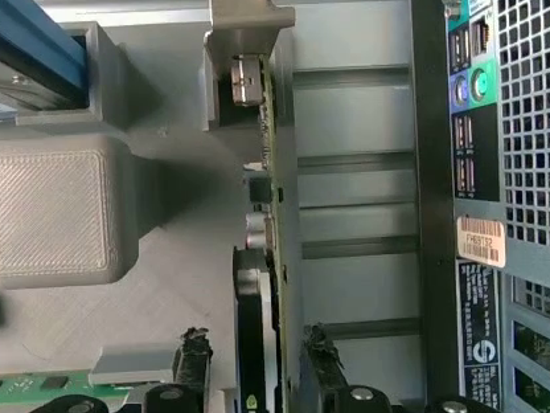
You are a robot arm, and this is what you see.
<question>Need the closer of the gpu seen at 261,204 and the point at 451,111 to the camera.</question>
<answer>The gpu seen at 261,204.</answer>
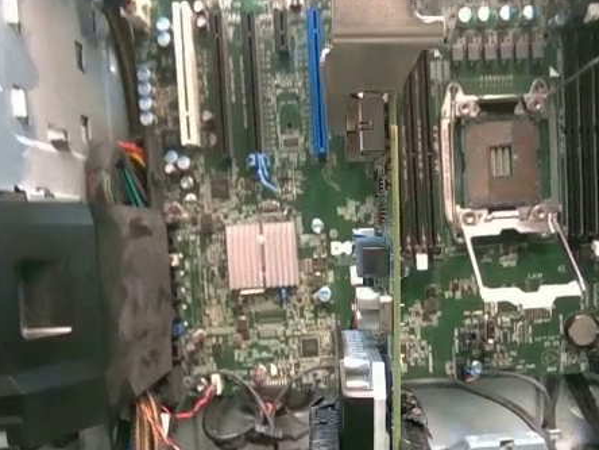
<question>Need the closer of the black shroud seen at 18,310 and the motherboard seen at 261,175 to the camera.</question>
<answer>The black shroud.</answer>
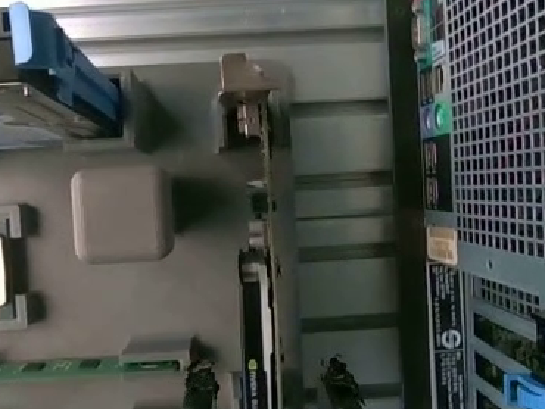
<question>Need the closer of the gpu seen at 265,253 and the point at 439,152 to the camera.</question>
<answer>The gpu seen at 265,253.</answer>
